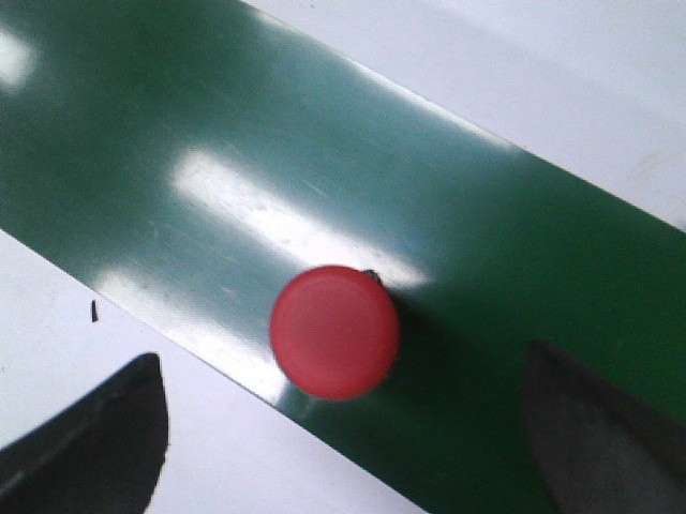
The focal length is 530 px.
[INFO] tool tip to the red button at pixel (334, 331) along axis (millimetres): 29
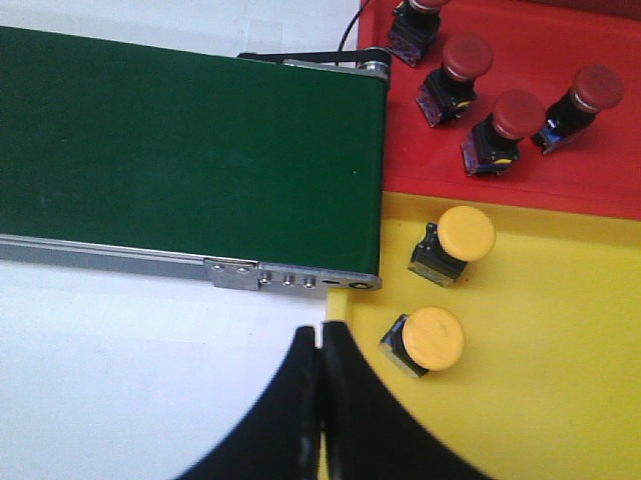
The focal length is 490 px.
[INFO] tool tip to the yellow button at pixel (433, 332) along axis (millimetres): 159
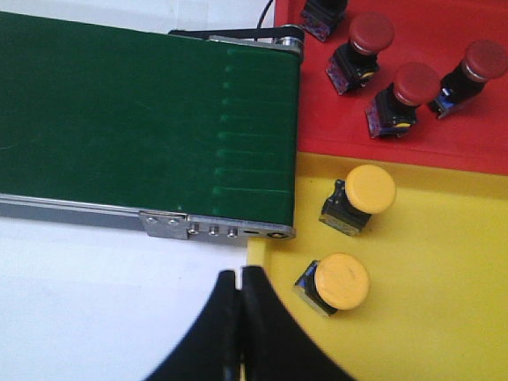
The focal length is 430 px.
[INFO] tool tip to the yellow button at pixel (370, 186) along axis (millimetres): 201
